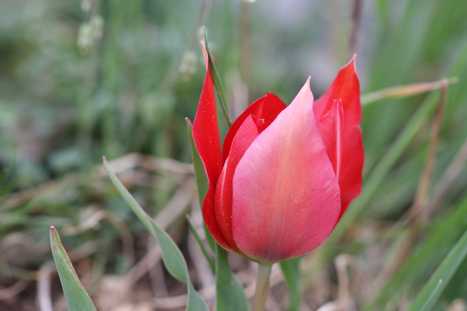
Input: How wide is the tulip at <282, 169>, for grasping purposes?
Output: 0.046 m
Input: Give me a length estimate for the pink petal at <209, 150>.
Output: 0.052 m
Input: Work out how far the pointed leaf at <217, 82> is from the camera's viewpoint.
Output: 0.167 m
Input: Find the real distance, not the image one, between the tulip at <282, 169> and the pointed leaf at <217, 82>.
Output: 0.035 m
